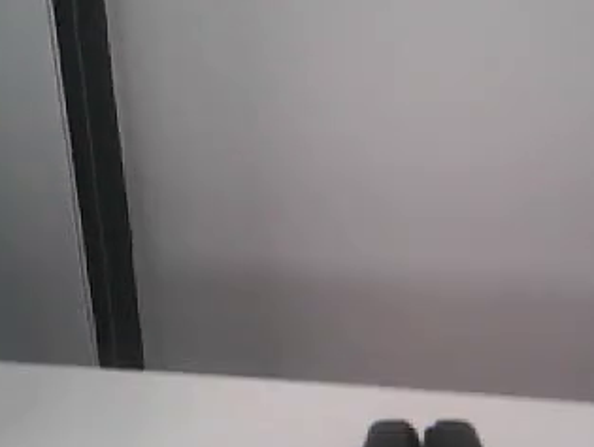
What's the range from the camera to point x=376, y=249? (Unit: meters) Maybe 1.106 m.
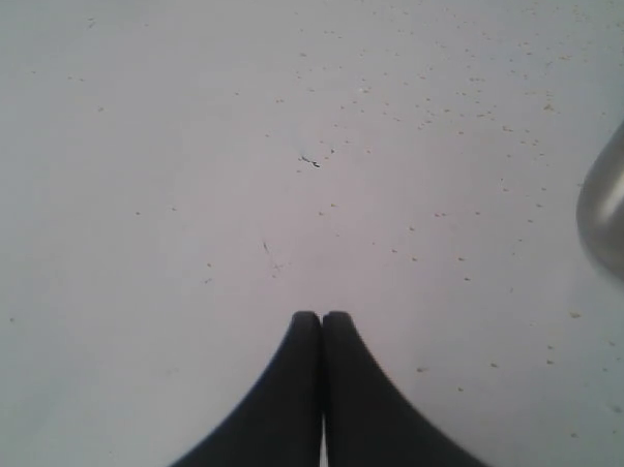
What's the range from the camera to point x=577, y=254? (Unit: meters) Maybe 0.262 m.
